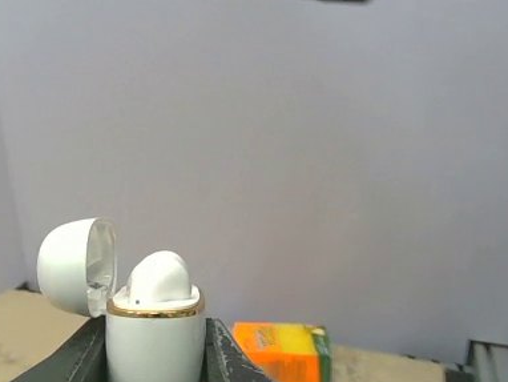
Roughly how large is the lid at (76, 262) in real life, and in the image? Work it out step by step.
True span ≈ 2.0 cm
Edge pixels: (76, 221), (76, 313)
Span in the image = 313 - 221 = 92 px
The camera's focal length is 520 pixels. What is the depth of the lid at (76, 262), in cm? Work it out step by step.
Depth = focal length * true span / span in the image = 520 * 2.0 / 92 = 11.3 cm
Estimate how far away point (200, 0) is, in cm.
65.9
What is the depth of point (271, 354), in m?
0.610
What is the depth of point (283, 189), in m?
0.707
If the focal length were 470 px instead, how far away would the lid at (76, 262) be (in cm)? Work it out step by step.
Depth = focal length * true span / span in the image = 470 * 2.0 / 92 = 10.2 cm
